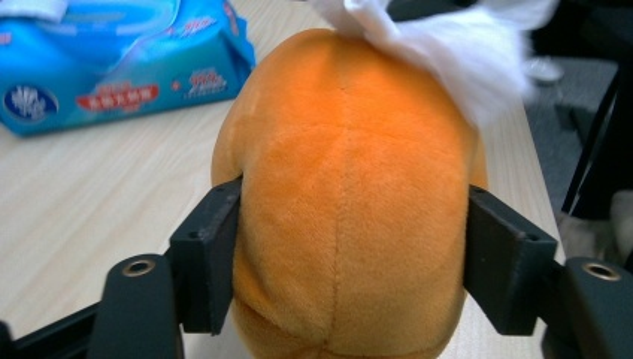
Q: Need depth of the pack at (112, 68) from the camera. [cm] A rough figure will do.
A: The depth is 24 centimeters.
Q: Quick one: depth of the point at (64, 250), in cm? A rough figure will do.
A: Maybe 19 centimeters.
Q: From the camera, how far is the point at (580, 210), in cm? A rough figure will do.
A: About 36 centimeters from the camera.
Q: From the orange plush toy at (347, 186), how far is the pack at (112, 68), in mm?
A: Around 246 millimeters, point to point.
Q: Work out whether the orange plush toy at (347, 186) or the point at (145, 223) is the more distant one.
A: I think the point at (145, 223).
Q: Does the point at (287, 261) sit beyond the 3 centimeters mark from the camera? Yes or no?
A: Yes
